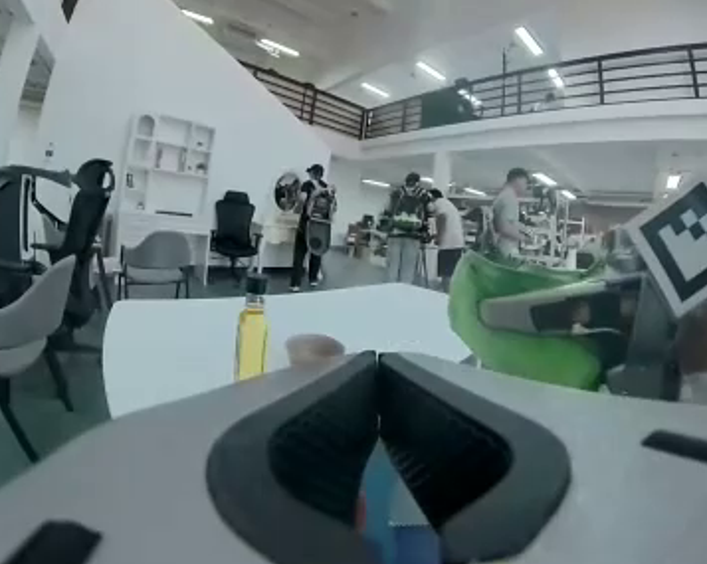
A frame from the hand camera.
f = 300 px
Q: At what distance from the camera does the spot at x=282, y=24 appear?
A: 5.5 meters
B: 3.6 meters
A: A
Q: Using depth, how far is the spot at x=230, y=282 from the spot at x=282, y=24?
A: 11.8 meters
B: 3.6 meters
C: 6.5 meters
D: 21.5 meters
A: C
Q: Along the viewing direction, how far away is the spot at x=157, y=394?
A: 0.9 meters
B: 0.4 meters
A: B
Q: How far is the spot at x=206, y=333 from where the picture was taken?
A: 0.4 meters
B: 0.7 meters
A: B
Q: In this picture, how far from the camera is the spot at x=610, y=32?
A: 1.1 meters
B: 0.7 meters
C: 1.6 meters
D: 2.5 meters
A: D
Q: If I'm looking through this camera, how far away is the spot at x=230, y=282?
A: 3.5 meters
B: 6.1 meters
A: A
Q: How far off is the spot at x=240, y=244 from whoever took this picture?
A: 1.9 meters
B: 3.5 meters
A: B
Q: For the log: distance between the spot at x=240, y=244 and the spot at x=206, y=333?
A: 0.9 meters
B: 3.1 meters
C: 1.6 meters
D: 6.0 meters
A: B
